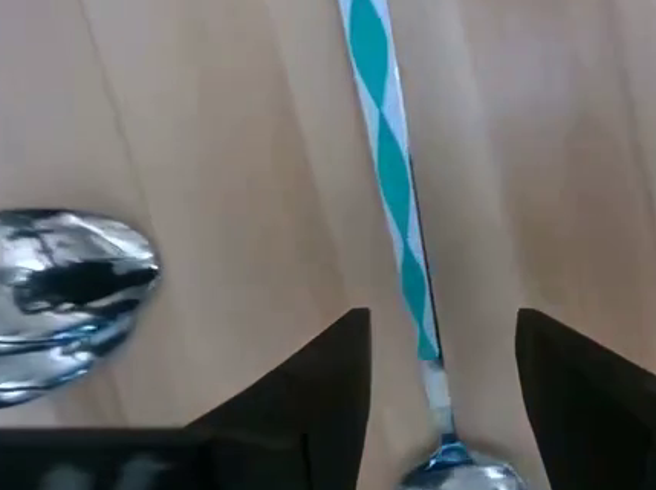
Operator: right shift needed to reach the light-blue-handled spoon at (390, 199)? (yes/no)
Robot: No.
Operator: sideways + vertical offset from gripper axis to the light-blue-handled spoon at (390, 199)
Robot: Left: 1.3 cm, up: 2.4 cm.
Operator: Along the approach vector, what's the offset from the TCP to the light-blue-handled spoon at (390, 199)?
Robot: ~2.2 cm.
